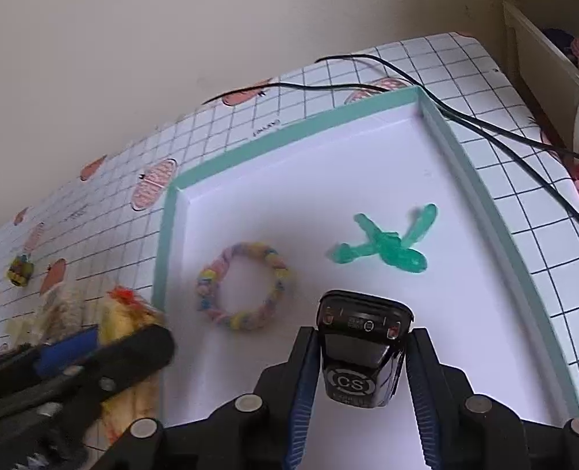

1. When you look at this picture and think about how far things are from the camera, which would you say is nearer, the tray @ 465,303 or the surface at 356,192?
the tray @ 465,303
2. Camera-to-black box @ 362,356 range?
approximately 0.108 m
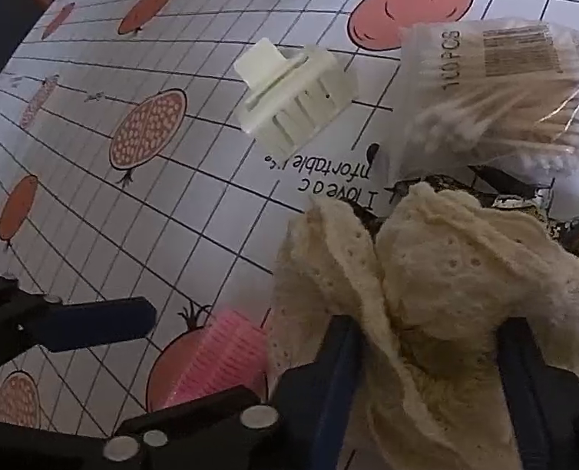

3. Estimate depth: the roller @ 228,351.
approximately 0.167 m
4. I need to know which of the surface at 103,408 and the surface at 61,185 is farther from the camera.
the surface at 61,185
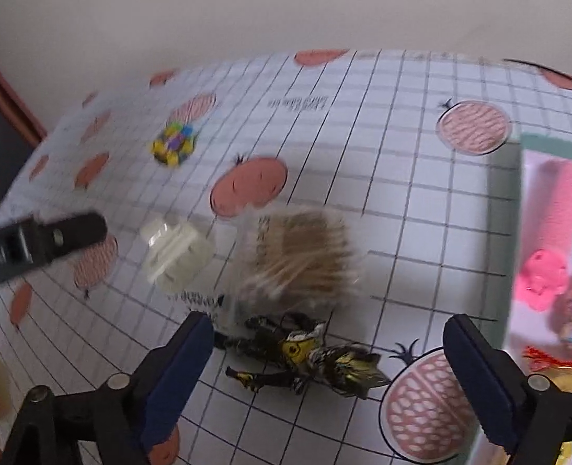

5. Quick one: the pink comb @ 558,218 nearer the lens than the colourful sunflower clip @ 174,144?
yes
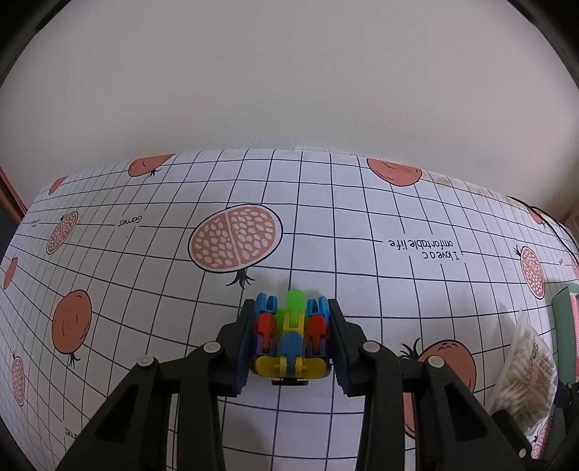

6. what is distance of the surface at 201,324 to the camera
approximately 0.123 m
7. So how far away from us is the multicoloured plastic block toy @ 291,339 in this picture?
approximately 0.086 m
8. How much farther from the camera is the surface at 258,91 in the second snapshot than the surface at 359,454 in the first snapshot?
0.048 m
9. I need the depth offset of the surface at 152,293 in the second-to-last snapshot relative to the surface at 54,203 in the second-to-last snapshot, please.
approximately -0.147 m
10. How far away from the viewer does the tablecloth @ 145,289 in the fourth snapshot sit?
approximately 0.134 m
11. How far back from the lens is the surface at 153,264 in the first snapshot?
approximately 0.298 m
